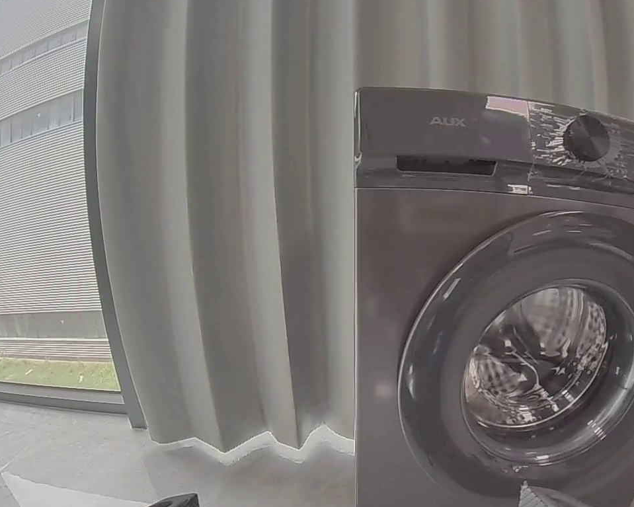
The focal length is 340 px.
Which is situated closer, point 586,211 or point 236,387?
point 586,211

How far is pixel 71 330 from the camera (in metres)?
1.260

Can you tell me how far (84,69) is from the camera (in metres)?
1.011

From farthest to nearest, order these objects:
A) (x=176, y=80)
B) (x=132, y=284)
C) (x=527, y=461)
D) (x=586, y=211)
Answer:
1. (x=132, y=284)
2. (x=176, y=80)
3. (x=527, y=461)
4. (x=586, y=211)

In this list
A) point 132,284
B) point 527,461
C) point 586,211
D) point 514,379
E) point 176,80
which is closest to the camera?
point 586,211

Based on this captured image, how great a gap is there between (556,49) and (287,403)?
1.227m

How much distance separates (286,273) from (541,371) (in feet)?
1.926

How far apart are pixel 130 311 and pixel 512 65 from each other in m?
1.191

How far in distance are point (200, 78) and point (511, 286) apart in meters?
0.810

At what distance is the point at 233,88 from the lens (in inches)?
32.96

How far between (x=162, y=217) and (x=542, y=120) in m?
0.839

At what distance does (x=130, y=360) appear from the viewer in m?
0.897

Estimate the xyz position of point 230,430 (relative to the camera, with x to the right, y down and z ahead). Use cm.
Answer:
(-26.3, 50.4, 90.2)

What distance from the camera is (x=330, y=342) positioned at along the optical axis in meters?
0.885

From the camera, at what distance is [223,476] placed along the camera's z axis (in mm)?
818

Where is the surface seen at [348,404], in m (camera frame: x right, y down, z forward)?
(0.083, 0.414, 0.879)

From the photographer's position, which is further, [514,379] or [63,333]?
[63,333]

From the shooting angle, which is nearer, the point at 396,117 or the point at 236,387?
the point at 396,117

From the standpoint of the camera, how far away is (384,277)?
16.89 inches

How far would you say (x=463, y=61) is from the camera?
798 millimetres

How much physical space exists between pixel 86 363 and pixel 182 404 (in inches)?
26.76

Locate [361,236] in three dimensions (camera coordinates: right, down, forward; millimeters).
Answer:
(54, -22, 428)

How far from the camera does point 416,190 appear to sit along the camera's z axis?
0.408m
